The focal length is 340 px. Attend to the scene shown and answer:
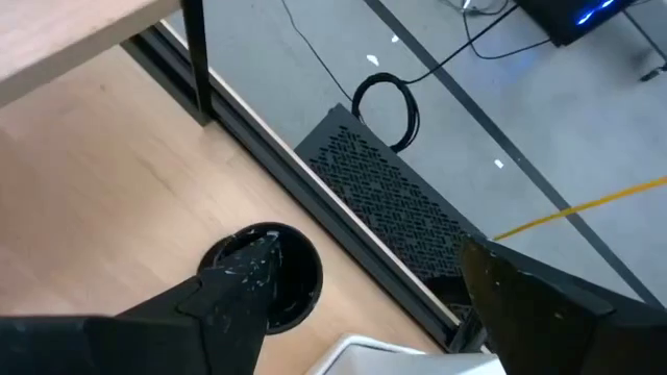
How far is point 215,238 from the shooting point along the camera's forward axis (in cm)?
25.7

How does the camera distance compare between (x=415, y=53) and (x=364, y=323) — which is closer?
(x=364, y=323)

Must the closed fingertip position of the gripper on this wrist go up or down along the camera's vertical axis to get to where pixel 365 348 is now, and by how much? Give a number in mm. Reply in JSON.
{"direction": "down", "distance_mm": 95}

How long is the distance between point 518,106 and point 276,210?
1686mm

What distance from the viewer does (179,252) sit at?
0.810 ft

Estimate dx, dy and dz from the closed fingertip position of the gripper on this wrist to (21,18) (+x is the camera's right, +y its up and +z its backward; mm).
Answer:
(-120, 79, -8)

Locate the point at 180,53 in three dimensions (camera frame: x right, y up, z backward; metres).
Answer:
(-0.121, 0.107, -0.263)

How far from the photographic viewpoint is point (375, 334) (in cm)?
27.5

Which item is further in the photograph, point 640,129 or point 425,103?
point 640,129

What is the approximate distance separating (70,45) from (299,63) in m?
1.239

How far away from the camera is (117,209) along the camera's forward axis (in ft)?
0.789

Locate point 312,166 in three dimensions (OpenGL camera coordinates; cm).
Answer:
(-4.2, 4.3, -60.7)

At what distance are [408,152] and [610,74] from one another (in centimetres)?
152.1

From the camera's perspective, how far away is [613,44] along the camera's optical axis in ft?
6.632

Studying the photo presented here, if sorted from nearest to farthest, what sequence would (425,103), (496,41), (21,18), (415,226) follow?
1. (21,18)
2. (415,226)
3. (425,103)
4. (496,41)

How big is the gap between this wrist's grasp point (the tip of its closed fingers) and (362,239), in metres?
0.173

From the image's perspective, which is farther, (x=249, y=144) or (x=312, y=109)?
(x=312, y=109)

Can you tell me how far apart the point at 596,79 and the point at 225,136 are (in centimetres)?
230.6

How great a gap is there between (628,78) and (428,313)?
249.1 cm

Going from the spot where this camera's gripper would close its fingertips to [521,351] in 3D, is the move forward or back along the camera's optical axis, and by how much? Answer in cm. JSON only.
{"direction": "back", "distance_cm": 3.2}

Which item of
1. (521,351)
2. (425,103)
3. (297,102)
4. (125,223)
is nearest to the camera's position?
(521,351)

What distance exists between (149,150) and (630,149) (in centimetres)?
235.7

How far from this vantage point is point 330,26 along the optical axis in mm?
1374

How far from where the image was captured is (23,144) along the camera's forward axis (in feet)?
0.762

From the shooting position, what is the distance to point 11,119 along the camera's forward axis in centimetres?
23.4

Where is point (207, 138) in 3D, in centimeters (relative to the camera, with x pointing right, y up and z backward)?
(-10.3, 4.2, -27.3)

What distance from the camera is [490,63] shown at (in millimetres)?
1632
